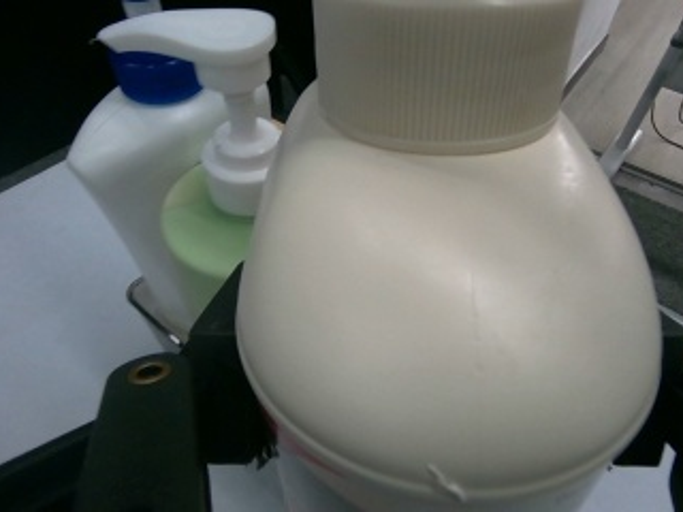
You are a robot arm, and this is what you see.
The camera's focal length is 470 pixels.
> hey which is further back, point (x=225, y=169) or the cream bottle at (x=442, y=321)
Point (x=225, y=169)
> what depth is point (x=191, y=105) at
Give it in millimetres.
~202 millimetres
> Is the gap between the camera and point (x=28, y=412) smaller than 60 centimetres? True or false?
True
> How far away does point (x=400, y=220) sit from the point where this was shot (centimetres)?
~6.3 centimetres
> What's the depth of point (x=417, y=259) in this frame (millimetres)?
~60 millimetres
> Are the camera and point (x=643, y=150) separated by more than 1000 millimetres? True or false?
True
